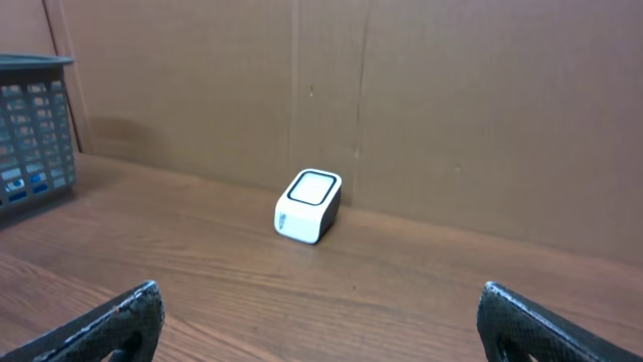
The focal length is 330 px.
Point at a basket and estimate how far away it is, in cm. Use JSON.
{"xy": [36, 151], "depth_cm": 58.6}
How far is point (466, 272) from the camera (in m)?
0.513
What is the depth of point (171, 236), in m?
0.577
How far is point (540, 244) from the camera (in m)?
0.589
